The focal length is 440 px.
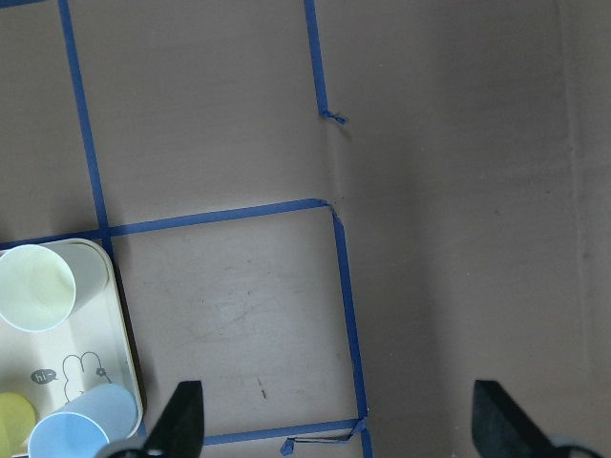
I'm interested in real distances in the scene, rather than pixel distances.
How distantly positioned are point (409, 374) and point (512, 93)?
30.3 cm

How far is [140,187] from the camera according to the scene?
17.85 inches

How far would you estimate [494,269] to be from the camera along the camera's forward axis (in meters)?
0.453

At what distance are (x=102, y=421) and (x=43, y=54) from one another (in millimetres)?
360

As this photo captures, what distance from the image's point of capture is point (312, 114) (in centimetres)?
44.0

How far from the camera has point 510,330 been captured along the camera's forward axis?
0.459m

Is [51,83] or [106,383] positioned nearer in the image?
[51,83]

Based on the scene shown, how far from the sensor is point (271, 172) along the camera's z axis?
448mm

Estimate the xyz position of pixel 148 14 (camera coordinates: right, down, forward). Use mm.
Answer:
(-157, -212, 434)

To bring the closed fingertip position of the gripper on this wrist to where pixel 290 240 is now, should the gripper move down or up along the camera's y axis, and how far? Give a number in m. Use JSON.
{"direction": "up", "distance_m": 0.047}

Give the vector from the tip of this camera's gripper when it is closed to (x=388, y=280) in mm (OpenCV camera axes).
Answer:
(70, -7, 296)

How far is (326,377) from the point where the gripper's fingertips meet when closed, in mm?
324

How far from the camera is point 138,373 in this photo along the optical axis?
1.561ft

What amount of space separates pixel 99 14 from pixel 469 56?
36.5cm

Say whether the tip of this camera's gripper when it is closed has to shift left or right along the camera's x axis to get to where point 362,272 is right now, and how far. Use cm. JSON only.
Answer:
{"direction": "right", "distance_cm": 4.4}

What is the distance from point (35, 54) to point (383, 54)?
1.134ft

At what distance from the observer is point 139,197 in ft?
1.492

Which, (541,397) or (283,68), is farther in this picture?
(541,397)

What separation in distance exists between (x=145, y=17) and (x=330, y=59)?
0.612ft

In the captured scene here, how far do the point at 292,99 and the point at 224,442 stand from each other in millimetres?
369

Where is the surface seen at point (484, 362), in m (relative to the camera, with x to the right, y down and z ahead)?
(0.185, 0.137, 0.463)

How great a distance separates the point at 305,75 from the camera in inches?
17.19

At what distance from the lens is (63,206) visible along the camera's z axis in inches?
18.04

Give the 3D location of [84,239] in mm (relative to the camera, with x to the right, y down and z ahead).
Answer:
(-228, 8, 452)

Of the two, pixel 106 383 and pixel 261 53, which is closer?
pixel 261 53
